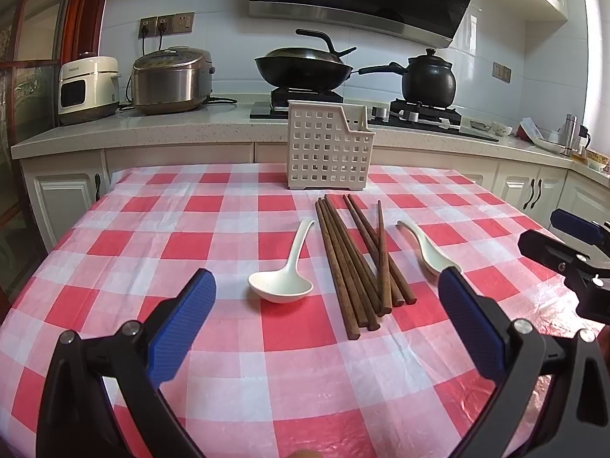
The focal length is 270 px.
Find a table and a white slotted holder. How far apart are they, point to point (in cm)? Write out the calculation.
Table: pixel (223, 349), depth ≈ 16.8 cm
White slotted holder: pixel (326, 146), depth ≈ 44.6 cm
Offset across the image ≈ 21.2 cm
Depth offset = 44.6 − 16.8 = 27.8 cm
Total distance = √(offset across the image² + depth offset²) = √(21.2² + 27.8²) = 35.0 cm
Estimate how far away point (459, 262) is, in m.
0.297
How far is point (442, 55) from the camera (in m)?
1.155
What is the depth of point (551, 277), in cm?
26.3
